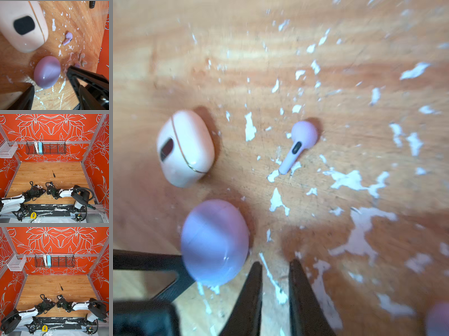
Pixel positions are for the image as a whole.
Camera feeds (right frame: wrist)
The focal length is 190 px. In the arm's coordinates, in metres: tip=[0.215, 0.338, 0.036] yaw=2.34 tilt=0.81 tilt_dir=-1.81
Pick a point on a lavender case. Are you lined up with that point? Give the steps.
Lavender case: at (214, 241)
Spot straight below the gripper: (290, 259)
Error right in the picture: about -0.038 m
Error up in the picture: about 0.011 m
Picture right, in the arm's axes = (cos(yaw), sin(yaw)) = (cos(2.34), sin(2.34)) = (-0.696, 0.718)
Picture up, in the arm's axes = (-sin(yaw), cos(yaw)) = (-0.718, -0.696)
Move = error right * picture right + error up * picture up = -0.038 * (-0.696, 0.718) + 0.011 * (-0.718, -0.696) = (0.019, -0.035) m
New position = tip + move = (0.215, 0.338) + (0.019, -0.035) = (0.234, 0.303) m
Distance to move = sqrt(0.019^2 + (-0.035)^2) = 0.040 m
Lined up (within 0.02 m)? 0.040 >= 0.02, so no
